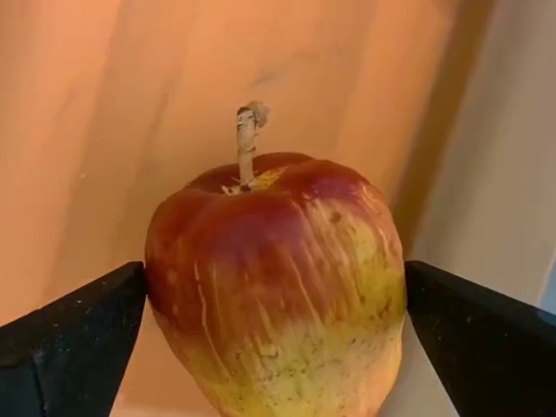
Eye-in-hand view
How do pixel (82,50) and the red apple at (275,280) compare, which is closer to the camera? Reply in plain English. Of pixel (82,50) and the red apple at (275,280), the lower depth value goes to the red apple at (275,280).
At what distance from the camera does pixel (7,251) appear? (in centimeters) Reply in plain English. Pixel (7,251) has a depth from the camera of 12.2 cm.
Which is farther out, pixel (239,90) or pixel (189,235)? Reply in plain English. Checking pixel (239,90) against pixel (189,235), the farther from the camera turns out to be pixel (239,90).
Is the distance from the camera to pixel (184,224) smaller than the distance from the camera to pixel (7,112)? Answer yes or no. Yes
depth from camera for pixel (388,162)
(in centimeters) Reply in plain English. The camera sees pixel (388,162) at a depth of 16.9 cm.
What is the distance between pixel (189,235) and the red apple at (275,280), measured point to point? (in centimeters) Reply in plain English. distance from pixel (189,235) to the red apple at (275,280) is roughly 2.3 cm
